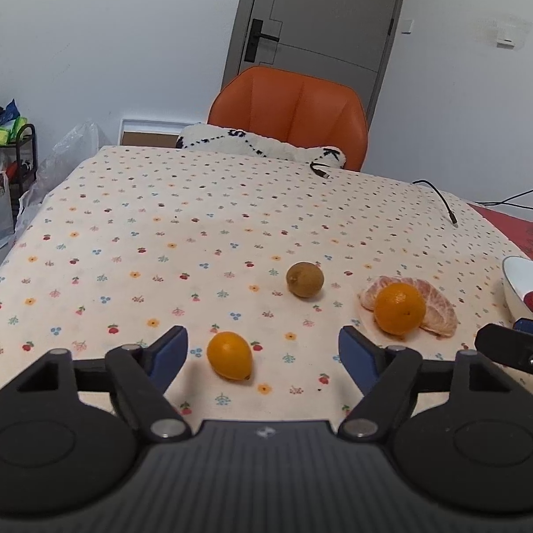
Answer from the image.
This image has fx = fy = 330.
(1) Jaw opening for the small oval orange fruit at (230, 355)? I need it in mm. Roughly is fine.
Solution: 25
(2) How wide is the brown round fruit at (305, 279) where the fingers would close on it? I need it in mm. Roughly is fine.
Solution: 28
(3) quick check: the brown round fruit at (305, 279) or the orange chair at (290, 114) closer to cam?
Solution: brown round fruit
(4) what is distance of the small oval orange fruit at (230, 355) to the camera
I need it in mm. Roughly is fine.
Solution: 169
